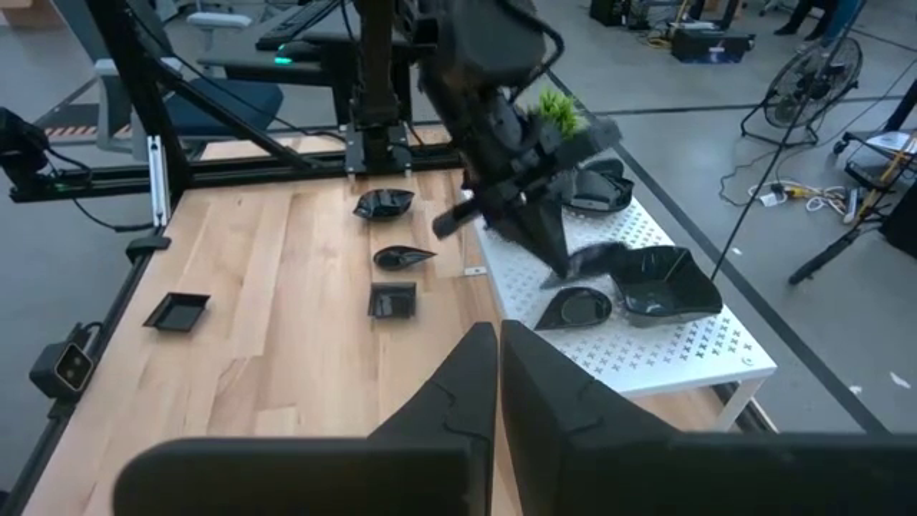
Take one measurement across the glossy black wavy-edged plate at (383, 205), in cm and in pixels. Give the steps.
Actual span: about 8.7 cm
Edge pixels: (357, 204), (410, 204)
Span in pixels = 410 - 357 = 53 px
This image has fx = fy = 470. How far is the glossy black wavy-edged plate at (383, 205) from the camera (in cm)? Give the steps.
Distance from the camera = focal length * actual span / span in pixels = 470 * 8.7 / 53 = 77.2 cm
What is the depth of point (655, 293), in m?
0.432
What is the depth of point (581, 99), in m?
3.405
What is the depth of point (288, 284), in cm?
66.4
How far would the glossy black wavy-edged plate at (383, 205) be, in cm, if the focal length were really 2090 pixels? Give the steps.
Distance from the camera = focal length * actual span / span in pixels = 2090 * 8.7 / 53 = 343.1 cm
